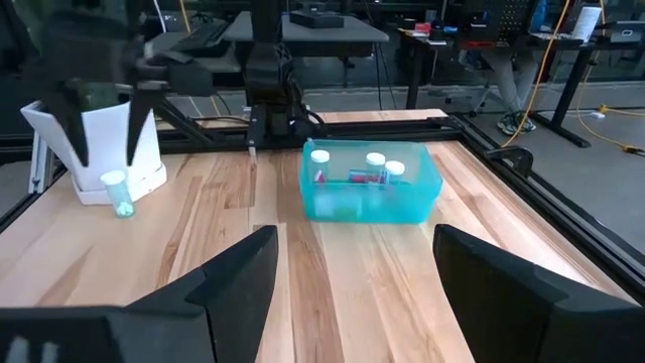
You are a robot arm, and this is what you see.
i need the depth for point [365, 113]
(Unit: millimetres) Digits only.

766

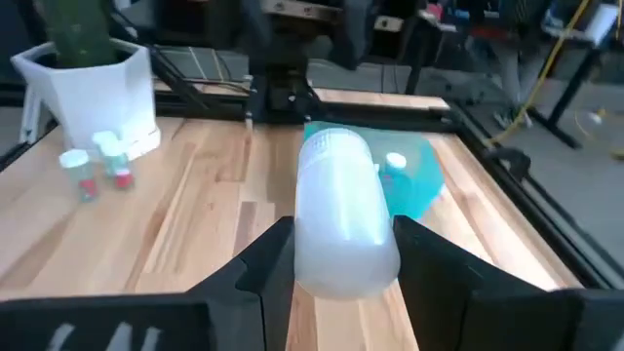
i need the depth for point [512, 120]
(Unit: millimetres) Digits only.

2681

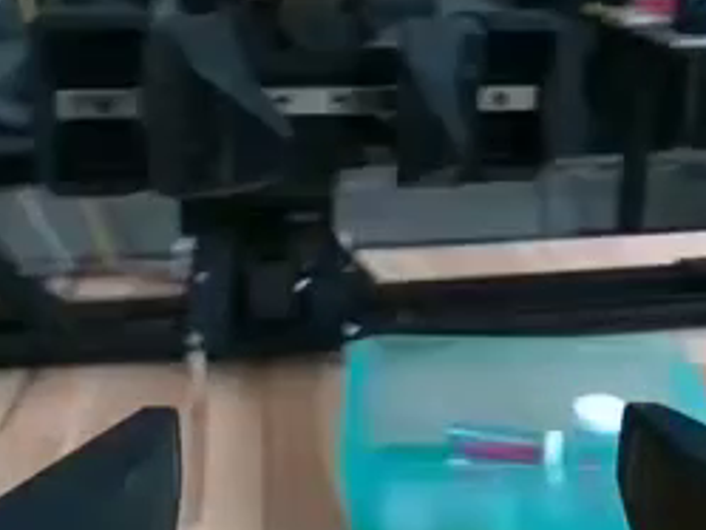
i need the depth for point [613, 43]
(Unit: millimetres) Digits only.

2631

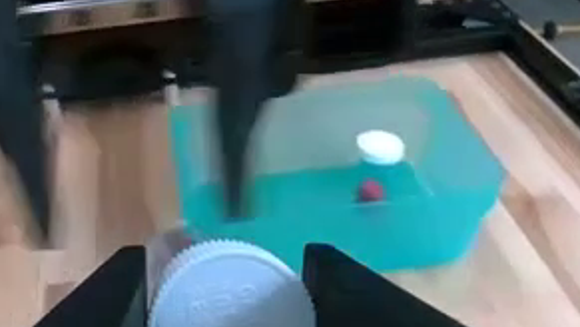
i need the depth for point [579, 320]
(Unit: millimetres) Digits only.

385

